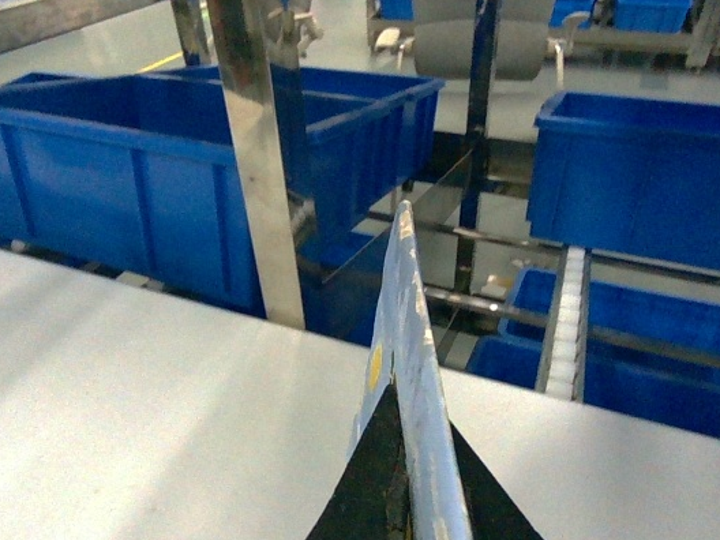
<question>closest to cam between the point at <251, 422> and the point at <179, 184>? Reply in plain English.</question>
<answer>The closer one is the point at <251, 422>.</answer>
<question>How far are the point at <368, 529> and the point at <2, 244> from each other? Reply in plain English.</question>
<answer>Best guess: 0.787 m.</answer>
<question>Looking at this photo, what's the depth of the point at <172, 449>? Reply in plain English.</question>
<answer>0.370 m.</answer>
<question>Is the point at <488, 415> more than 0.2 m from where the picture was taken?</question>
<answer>yes</answer>
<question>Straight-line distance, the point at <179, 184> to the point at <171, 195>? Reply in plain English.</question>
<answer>It's about 0.018 m.</answer>
